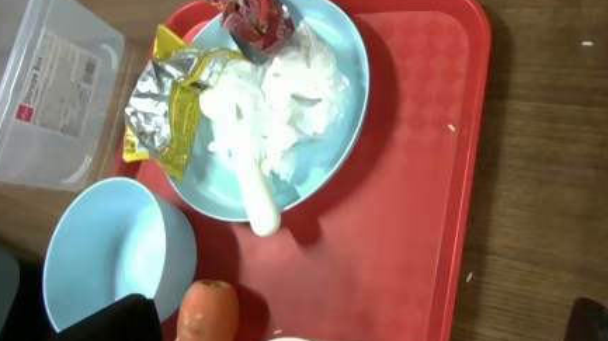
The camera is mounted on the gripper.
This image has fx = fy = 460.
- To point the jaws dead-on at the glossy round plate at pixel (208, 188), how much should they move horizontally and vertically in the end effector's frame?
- 118 mm left, 102 mm down
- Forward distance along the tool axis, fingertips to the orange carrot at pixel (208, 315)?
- 146 mm
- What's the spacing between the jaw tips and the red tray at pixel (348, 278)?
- 208 mm
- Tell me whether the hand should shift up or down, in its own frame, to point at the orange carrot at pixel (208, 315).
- down
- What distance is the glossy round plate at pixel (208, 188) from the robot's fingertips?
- 285 mm
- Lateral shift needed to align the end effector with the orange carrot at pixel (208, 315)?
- 96 mm left
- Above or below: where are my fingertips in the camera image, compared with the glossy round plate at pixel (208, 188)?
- below
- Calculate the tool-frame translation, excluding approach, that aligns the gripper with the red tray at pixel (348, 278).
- 7 mm left, 128 mm down
